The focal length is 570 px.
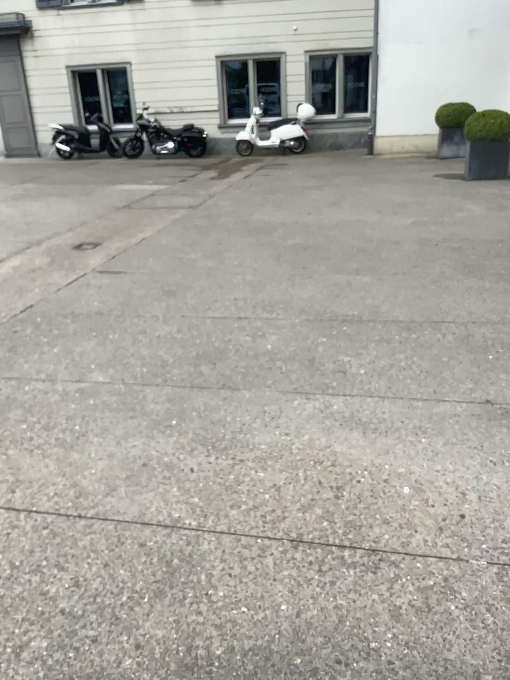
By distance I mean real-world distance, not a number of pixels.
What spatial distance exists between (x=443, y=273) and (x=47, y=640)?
4.19 m

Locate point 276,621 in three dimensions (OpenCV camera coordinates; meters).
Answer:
(0.07, 0.91, 1.78)

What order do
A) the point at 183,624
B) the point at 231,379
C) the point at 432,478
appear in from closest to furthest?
the point at 183,624 → the point at 432,478 → the point at 231,379

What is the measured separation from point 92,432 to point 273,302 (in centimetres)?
204

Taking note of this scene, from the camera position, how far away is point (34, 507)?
2363mm

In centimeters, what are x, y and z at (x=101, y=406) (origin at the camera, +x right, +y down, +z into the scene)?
(-84, 41, 313)

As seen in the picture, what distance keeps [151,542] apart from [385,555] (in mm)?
861

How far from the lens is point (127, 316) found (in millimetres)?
4426

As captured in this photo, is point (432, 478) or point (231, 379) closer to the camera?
point (432, 478)

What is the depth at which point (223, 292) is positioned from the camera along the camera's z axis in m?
4.81

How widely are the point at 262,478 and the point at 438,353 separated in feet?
5.20

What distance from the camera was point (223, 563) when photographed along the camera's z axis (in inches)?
79.6

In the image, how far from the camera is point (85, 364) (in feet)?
12.0

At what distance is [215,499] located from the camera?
235cm

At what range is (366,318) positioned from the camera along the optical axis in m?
4.09

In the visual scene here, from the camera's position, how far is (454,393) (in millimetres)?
3016

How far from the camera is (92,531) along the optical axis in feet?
7.27

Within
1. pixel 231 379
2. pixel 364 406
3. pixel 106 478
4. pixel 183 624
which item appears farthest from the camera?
pixel 231 379

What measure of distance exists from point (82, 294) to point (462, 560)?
3.90m

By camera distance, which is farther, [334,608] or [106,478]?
[106,478]

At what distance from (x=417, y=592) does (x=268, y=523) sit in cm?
60

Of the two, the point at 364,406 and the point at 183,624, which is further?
the point at 364,406

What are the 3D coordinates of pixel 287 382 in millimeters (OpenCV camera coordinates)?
(190, 287, 3264)
